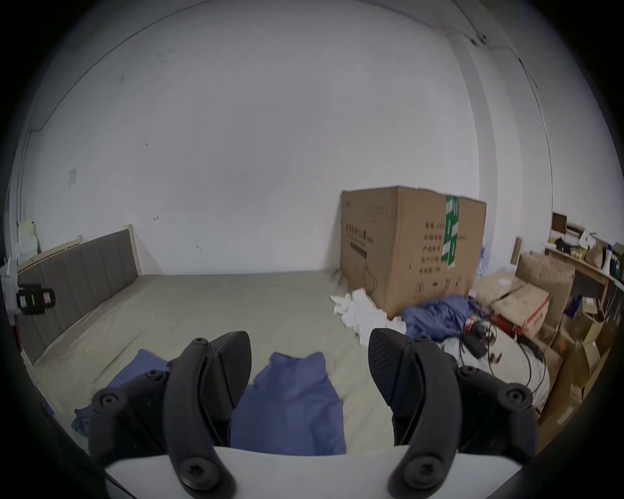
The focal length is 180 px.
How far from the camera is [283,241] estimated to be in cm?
112.8

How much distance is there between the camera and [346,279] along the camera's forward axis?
3.400 ft

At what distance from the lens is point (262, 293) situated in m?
0.872

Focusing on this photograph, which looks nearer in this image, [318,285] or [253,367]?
[253,367]

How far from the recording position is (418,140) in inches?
41.11

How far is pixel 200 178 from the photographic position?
0.952 m

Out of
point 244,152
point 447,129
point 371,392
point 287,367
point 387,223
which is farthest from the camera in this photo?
point 447,129

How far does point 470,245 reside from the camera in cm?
60.6

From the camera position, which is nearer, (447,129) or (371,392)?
(371,392)

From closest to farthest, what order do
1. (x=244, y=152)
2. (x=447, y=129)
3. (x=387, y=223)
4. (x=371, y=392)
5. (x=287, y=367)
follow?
(x=371, y=392), (x=287, y=367), (x=387, y=223), (x=244, y=152), (x=447, y=129)

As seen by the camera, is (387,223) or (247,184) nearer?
(387,223)

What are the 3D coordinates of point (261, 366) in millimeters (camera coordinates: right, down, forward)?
(-143, 330, 446)

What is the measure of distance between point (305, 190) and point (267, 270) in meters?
0.551

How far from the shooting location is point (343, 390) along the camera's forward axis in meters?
0.373

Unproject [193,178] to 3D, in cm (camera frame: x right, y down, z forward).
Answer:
(-73.6, -44.4, 94.4)

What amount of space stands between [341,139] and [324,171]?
0.784 ft

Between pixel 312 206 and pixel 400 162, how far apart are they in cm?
68.8

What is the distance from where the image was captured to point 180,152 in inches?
34.54

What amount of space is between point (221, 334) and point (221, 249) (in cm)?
65.4

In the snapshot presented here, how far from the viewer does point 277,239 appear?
1119 mm

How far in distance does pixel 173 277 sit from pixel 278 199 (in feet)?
2.840

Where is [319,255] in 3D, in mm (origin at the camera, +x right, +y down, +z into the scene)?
(50, 35, 1183)

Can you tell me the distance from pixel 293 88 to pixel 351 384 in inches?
57.73
